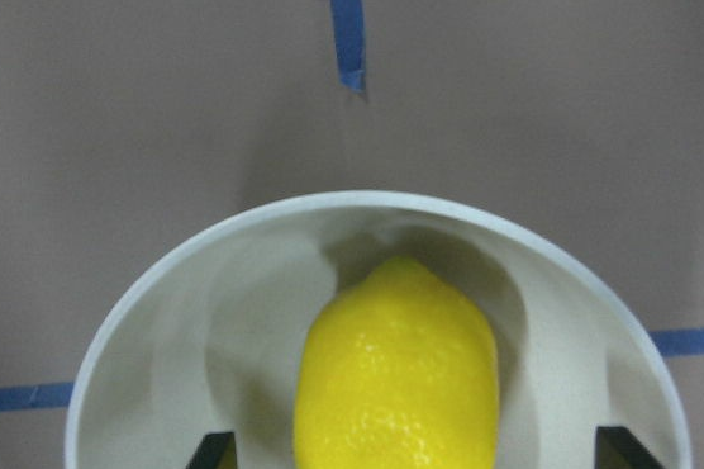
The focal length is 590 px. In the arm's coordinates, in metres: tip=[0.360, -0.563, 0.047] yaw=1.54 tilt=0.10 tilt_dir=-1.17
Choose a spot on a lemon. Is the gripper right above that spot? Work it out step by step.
Lemon: at (396, 403)
Where the gripper would land: (411, 442)
Offset right in the image ≈ -0.003 m
Offset up in the image ≈ 0.014 m
Image right, in the arm's axes = (cos(yaw), sin(yaw)) = (cos(1.54), sin(1.54)) = (0.031, 1.000)
Image up, in the arm's axes = (-sin(yaw), cos(yaw)) = (-1.000, 0.031)
Move = offset right × image right + offset up × image up = -0.003 × (0.031, 1.000) + 0.014 × (-1.000, 0.031) = (-0.014, -0.003) m
Goal = tip + move = (0.360, -0.563) + (-0.014, -0.003) = (0.346, -0.566) m
Length of the move = √((-0.014)² + (-0.003)²) = 0.014 m
Lined up (within 0.02 m)? 0.014 < 0.02, so yes
